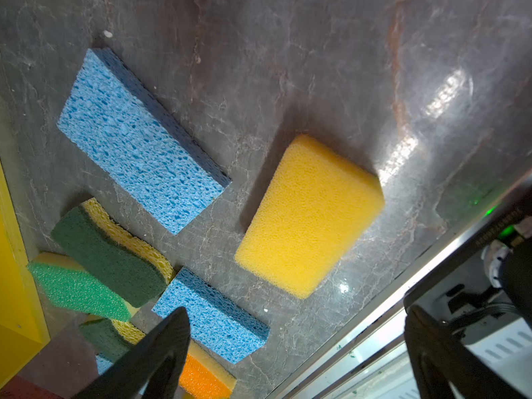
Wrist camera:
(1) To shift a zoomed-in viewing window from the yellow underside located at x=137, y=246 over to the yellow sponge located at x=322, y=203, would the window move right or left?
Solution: right
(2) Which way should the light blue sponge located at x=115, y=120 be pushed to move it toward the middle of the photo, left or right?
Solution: right
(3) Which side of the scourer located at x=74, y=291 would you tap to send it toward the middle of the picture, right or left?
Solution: left
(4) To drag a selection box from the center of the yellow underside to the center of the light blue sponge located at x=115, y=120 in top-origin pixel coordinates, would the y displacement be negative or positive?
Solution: negative
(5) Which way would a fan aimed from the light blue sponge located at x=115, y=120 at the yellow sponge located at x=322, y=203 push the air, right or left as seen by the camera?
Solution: right
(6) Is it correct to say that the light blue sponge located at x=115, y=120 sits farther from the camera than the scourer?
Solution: no
